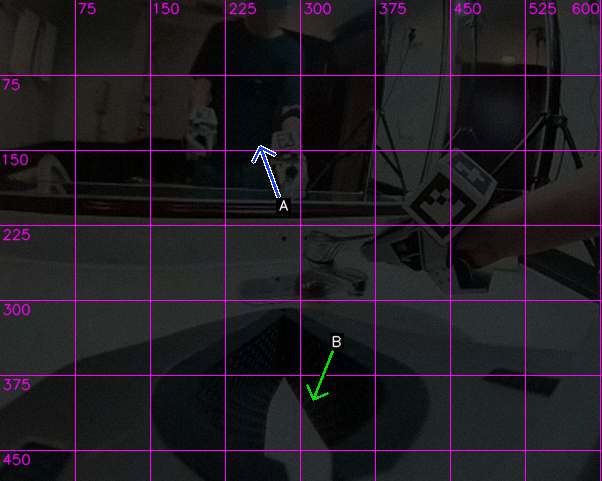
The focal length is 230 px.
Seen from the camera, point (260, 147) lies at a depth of 100.1 cm.
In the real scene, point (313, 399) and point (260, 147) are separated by 105.7 cm, point to point.
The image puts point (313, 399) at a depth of 9.3 cm.
